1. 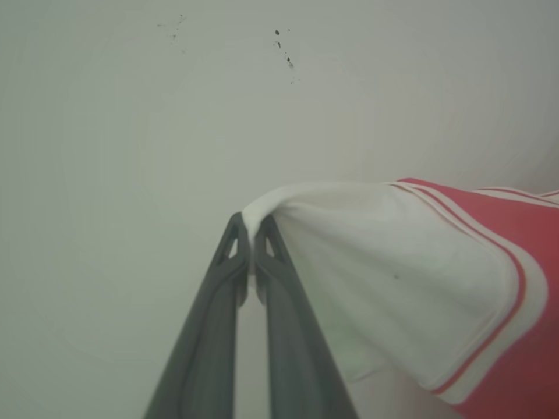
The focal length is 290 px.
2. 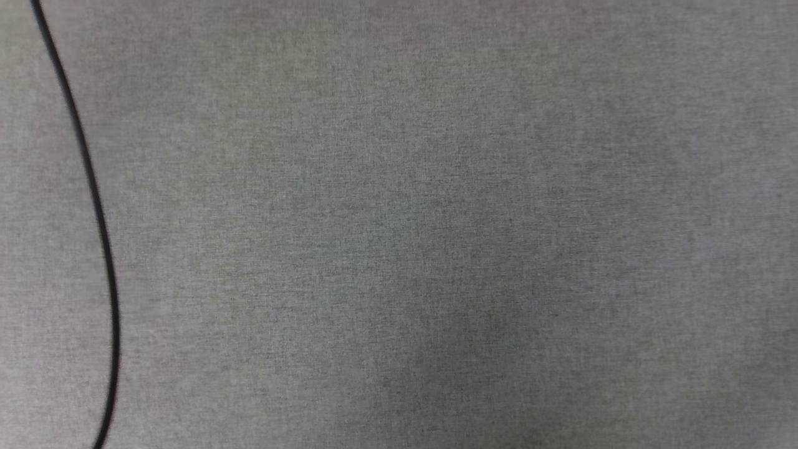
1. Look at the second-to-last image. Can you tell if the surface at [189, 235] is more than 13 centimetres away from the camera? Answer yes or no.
yes
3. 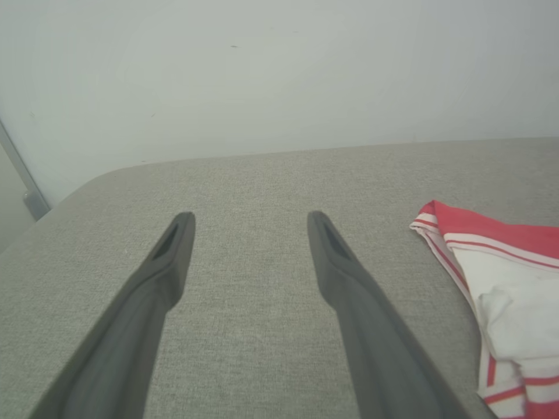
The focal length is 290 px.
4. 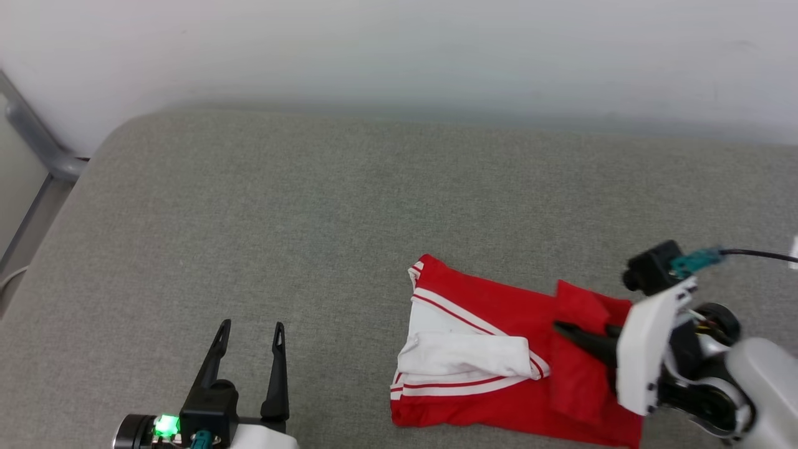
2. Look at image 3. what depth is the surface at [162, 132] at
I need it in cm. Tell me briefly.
65.5 centimetres.
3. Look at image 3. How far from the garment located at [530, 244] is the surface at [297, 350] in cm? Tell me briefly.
They're about 20.3 centimetres apart.
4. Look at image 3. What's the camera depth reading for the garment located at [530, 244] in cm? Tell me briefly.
That's 23.1 centimetres.
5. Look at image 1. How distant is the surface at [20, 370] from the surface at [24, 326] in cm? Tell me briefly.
roughly 5.6 centimetres
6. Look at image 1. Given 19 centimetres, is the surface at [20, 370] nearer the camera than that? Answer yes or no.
no
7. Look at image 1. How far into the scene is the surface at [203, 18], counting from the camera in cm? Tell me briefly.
I'd say 28.7 centimetres.
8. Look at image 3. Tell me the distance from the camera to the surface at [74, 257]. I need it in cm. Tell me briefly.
It's 29.5 centimetres away.
